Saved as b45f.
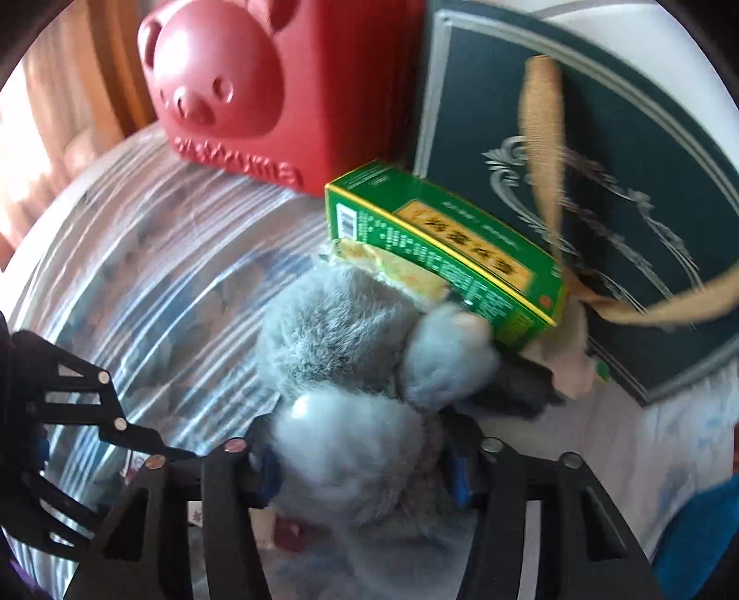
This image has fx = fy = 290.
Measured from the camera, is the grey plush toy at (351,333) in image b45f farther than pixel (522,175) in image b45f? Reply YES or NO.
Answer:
NO
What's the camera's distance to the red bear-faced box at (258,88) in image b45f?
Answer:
128 mm
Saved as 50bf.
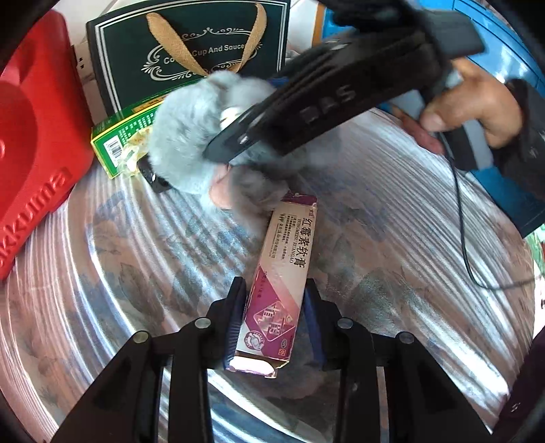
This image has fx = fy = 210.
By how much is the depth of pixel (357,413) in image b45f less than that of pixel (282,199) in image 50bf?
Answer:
58 mm
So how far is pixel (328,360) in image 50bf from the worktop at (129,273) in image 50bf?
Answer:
133 mm
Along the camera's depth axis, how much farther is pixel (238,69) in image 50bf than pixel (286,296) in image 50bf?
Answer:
110 mm
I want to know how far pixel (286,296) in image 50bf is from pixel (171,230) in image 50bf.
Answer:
95 mm
